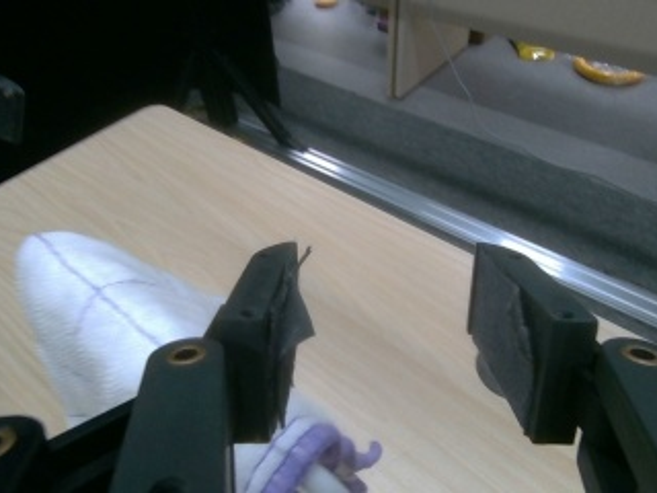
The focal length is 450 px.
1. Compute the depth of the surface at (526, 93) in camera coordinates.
172.8 cm
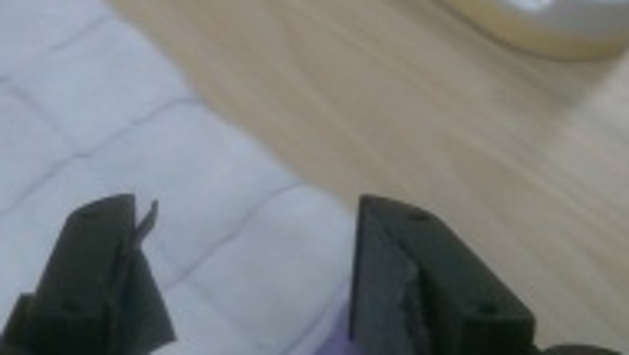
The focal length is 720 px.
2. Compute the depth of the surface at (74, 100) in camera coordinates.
22.1 cm
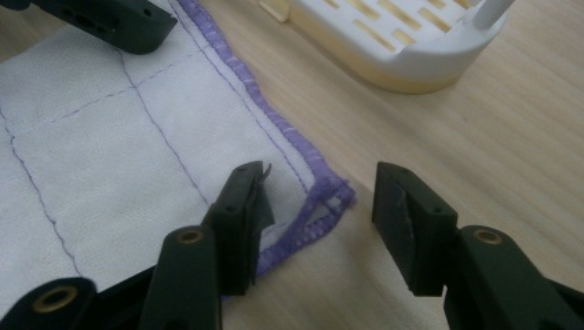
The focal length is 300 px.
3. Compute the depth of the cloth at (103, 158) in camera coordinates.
11.9 cm
